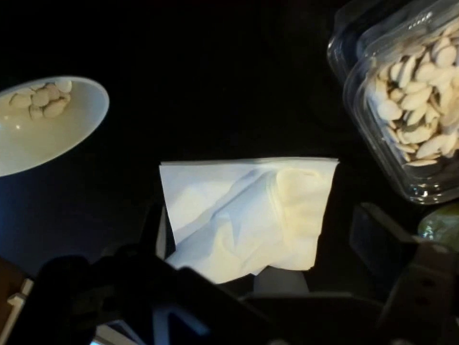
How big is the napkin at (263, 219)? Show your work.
Actual span ≈ 17.2 cm
Edges: (170, 223), (323, 217)
Apparent span = √((323 - 170)² + (223 - 217)²) = 153 px
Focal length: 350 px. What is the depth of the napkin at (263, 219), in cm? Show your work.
Distance = focal length · actual span / apparent span = 350 · 17.2 / 153 = 39.3 cm
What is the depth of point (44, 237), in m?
0.443
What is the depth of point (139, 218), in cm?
41.0
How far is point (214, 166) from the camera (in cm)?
34.8
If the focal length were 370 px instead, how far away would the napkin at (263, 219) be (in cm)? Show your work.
Distance = focal length · actual span / apparent span = 370 · 17.2 / 153 = 41.6 cm
